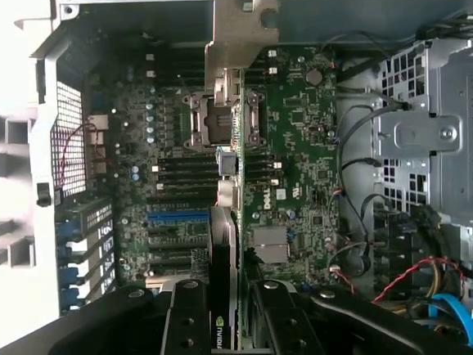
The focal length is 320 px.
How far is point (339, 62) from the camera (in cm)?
41.7
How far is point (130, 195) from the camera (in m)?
0.41
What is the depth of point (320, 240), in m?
0.41
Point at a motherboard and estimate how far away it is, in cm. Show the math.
Pixel: (168, 141)
Endpoints: (99, 170), (334, 161)
Span in pixels = √((334 − 99)² + (170 − 161)²) = 235 px
Actual span ≈ 29.2 cm
Distance from the camera = focal length × actual span / span in pixels = 320 × 29.2 / 235 = 39.8 cm
